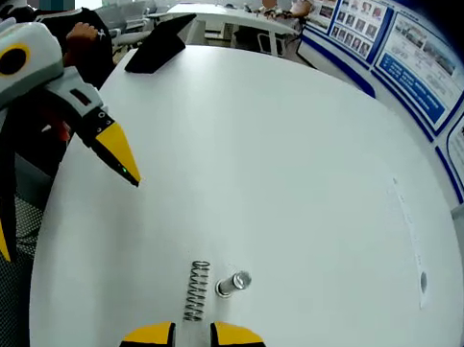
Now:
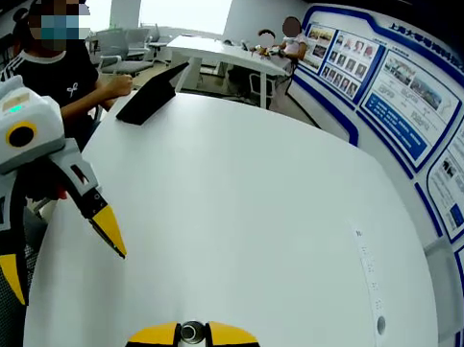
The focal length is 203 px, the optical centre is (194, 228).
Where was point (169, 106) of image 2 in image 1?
[179, 58]
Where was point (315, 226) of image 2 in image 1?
[352, 166]
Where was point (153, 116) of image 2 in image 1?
[163, 67]
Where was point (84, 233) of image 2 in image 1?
[93, 176]
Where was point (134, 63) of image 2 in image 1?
[135, 34]
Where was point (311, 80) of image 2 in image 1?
[321, 40]
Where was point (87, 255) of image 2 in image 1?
[99, 200]
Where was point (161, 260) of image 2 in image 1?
[188, 196]
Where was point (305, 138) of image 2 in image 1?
[326, 85]
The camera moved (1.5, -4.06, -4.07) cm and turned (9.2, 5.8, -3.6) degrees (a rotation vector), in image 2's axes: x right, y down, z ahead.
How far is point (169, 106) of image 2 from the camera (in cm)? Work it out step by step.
In image 1: (179, 58)
Lens distortion: too large to triangulate
Depth ≈ 47.5 cm
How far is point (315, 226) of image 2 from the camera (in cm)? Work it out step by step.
In image 1: (352, 166)
Lens distortion: too large to triangulate
Depth ≈ 32.8 cm
